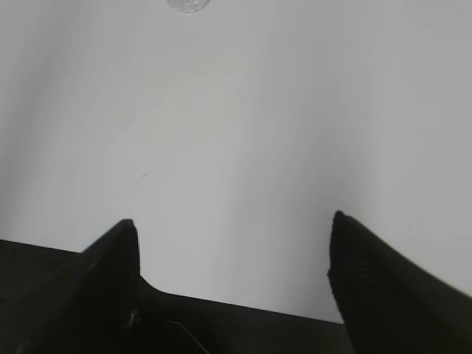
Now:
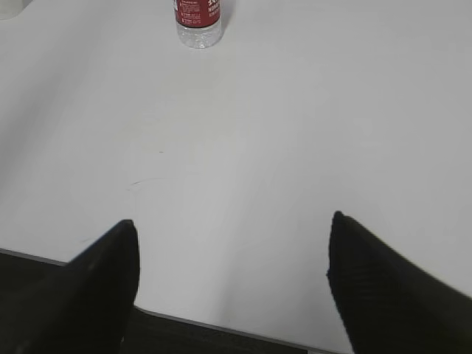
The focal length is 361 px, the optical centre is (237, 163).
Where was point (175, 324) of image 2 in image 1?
[182, 299]
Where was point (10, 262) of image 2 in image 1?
[38, 251]
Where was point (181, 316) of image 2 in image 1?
[187, 293]
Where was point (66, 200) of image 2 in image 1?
[76, 192]
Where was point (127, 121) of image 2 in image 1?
[121, 105]
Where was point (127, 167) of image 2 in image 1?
[127, 155]
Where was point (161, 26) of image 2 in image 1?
out of view
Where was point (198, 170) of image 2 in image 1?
[194, 157]
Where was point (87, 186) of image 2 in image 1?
[93, 176]
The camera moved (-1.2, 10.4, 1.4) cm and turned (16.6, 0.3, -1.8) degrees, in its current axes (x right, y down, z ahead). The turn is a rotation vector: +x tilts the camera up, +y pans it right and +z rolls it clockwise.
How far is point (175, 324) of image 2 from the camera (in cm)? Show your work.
In image 1: (182, 299)
Lens distortion: small
Without the rotation = (182, 299) rotated by (-16.6, -0.3, 1.8) degrees = (163, 435)
Parallax in y = 435 - 324 = 111 px
Pixels from centre = 435 - 163 = 272 px
Depth = (focal length * move down - pixels from centre * move ahead) / parallax = (361 * 10.4 - 272 * 1.4) / 111 = (3754.4 - 380.8) / 111 = 3373.6 / 111 = 30.4 cm
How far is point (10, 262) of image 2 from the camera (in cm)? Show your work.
In image 1: (38, 251)
Lens distortion: small
Without the rotation = (38, 251) rotated by (-16.6, -0.3, 1.8) degrees = (6, 367)
Parallax in y = 367 - 262 = 105 px
Pixels from centre = 367 - 163 = 204 px
Depth = (focal length * move down - pixels from centre * move ahead) / parallax = (361 * 10.4 - 204 * 1.4) / 105 = (3754.4 - 285.6) / 105 = 3468.8 / 105 = 33.0 cm
